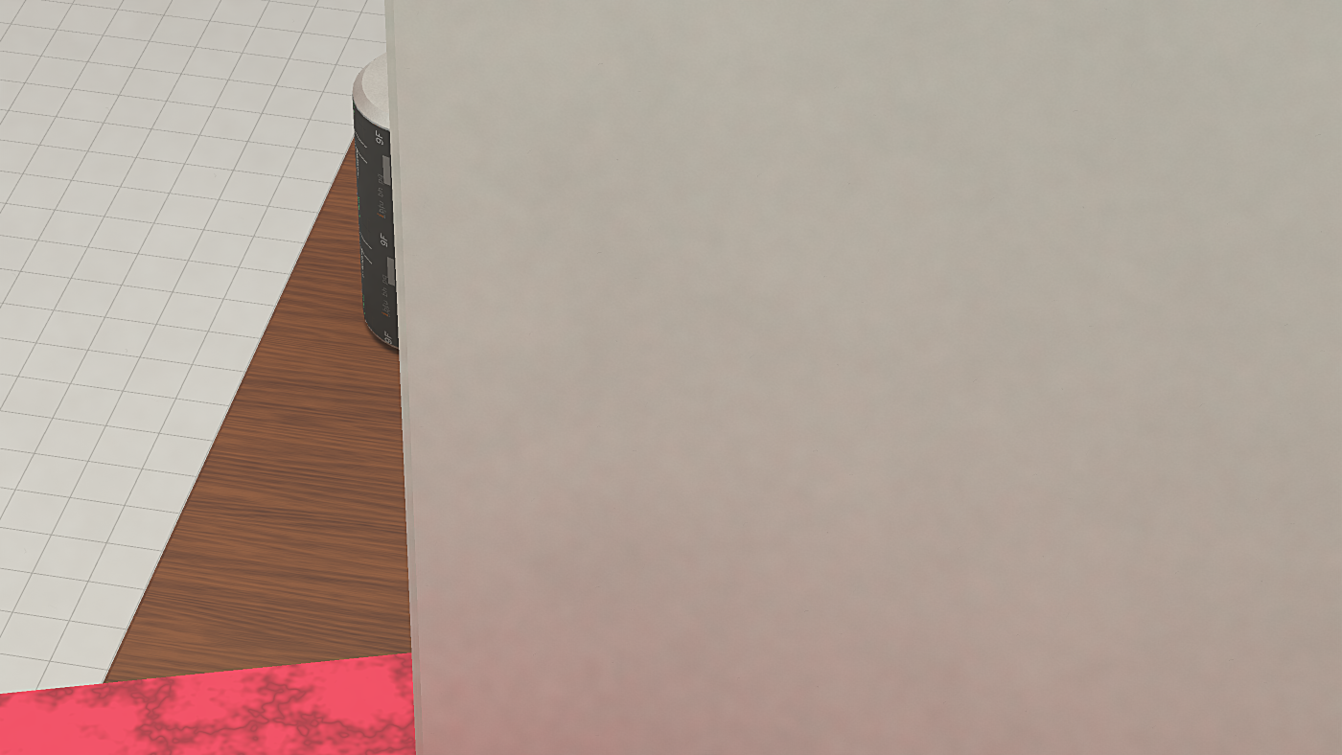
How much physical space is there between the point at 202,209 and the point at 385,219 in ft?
3.937

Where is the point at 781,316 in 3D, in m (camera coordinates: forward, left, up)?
(1.088, -0.035, 0.019)

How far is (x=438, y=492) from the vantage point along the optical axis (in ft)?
3.795

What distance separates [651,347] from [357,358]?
15.40 inches

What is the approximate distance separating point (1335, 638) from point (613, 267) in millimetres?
269

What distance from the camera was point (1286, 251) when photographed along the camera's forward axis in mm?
1044

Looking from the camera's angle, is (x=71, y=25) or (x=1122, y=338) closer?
(x=1122, y=338)

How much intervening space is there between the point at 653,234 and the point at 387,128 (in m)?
0.348

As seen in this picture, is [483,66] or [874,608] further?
[874,608]

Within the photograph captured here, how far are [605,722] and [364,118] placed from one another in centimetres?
31.5

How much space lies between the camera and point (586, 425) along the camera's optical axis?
1.128m

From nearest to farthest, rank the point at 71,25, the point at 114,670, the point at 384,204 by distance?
1. the point at 114,670
2. the point at 384,204
3. the point at 71,25

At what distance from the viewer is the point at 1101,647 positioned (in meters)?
1.156

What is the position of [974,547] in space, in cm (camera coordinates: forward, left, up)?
(113.6, -9.9, -5.6)

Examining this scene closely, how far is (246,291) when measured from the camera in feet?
8.302

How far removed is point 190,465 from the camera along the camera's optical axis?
238.0cm

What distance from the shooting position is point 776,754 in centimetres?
121.0

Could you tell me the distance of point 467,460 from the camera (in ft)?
3.758

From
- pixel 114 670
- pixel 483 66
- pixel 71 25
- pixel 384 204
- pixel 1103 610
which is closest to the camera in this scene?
pixel 483 66

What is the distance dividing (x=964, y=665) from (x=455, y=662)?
6.97 inches

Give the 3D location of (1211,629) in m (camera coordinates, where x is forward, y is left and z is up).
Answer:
(1.144, -0.178, -0.083)

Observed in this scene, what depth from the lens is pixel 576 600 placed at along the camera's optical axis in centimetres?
117.8
